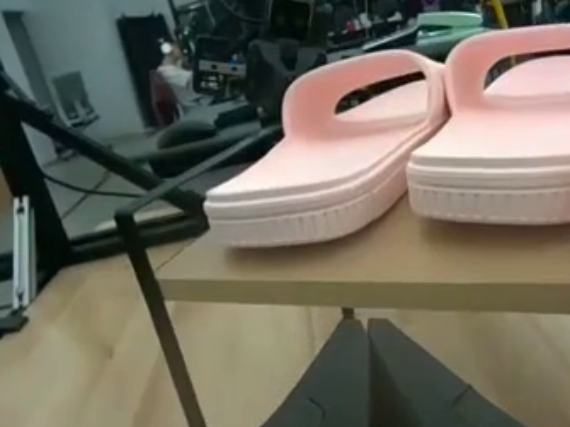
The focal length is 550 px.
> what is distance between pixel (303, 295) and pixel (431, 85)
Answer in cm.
about 15.6 centimeters
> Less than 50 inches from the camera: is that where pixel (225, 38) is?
yep
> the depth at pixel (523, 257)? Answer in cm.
about 18.6 centimeters
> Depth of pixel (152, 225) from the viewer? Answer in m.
about 0.816 meters
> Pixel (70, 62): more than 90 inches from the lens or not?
yep
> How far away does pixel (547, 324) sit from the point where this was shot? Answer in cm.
about 39.7 centimeters
